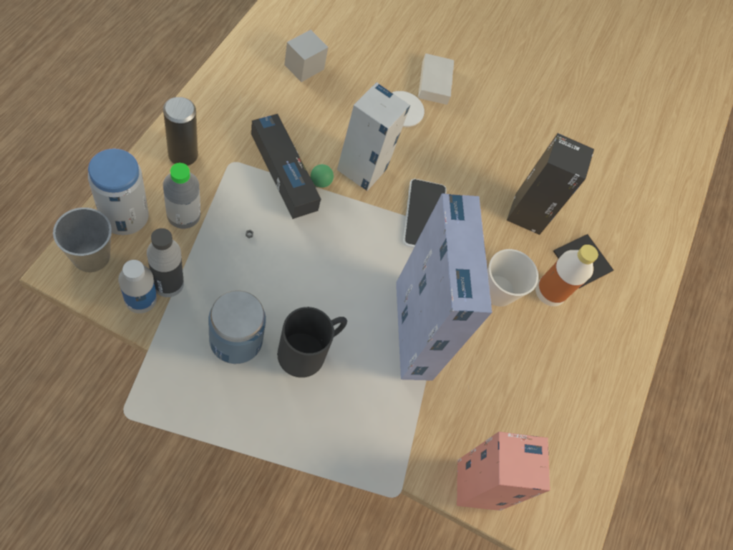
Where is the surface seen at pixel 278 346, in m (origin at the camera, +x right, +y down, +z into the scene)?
(-0.139, 0.114, 1.127)

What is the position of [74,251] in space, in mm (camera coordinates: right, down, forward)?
(-478, -38, 1166)

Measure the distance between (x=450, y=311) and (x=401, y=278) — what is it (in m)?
0.298

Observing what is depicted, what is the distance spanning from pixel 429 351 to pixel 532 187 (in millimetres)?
385

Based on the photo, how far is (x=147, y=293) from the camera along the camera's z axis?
3.598 ft

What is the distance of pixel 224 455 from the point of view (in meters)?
1.827

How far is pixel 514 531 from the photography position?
1.105 m

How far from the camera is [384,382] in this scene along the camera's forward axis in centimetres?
117.1

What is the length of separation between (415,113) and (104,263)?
663 mm

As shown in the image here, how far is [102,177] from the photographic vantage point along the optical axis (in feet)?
3.532

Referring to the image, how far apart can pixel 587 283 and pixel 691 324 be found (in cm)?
113.7

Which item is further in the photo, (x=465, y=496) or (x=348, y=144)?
(x=348, y=144)

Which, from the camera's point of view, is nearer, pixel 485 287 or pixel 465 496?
pixel 485 287

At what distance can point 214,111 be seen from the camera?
1344 millimetres

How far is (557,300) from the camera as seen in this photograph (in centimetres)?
127.1

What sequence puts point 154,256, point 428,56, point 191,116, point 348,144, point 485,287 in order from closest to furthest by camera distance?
point 485,287 → point 154,256 → point 191,116 → point 348,144 → point 428,56

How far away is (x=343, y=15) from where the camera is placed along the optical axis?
1.511 m
